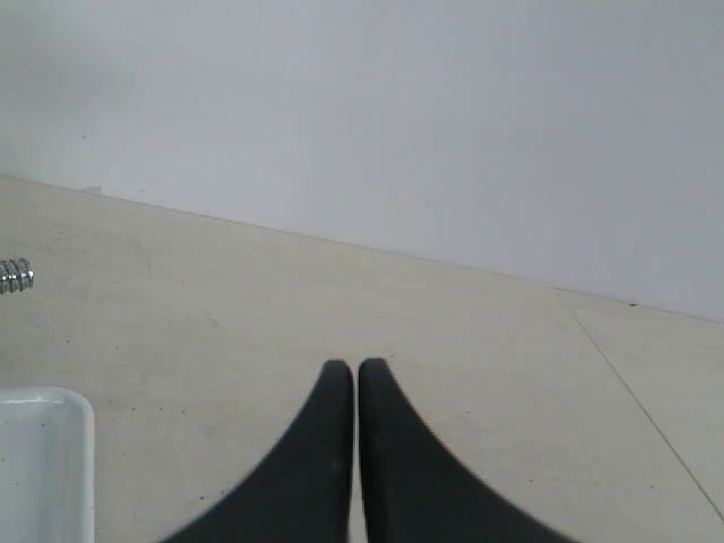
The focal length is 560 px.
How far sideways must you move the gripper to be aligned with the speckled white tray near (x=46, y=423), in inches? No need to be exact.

8in left or so.

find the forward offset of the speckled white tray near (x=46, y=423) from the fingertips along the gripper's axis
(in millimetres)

194mm more.

